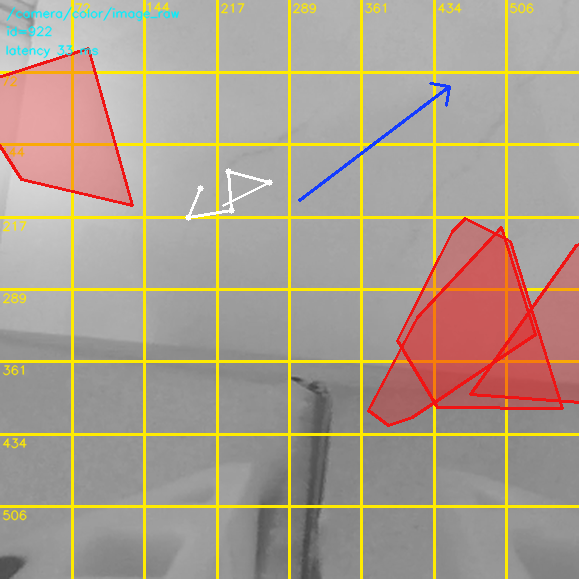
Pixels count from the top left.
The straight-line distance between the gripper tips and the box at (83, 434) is 7.2 centimeters.
